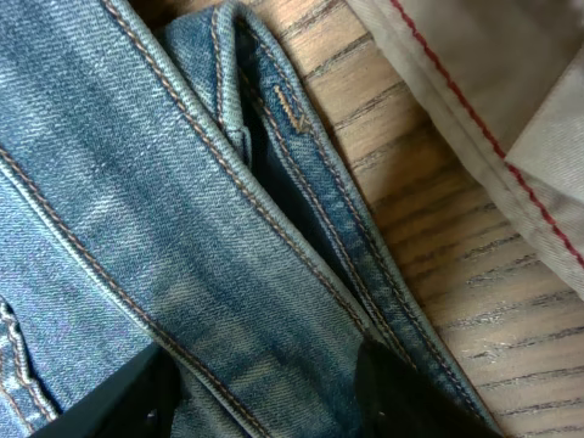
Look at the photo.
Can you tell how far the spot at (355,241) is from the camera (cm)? 8.9 centimeters
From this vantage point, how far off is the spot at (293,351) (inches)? 3.7 inches
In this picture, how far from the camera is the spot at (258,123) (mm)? 84 millimeters
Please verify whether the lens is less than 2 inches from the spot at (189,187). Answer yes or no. no
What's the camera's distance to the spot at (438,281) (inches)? 3.7 inches
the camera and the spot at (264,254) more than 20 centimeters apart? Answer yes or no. no
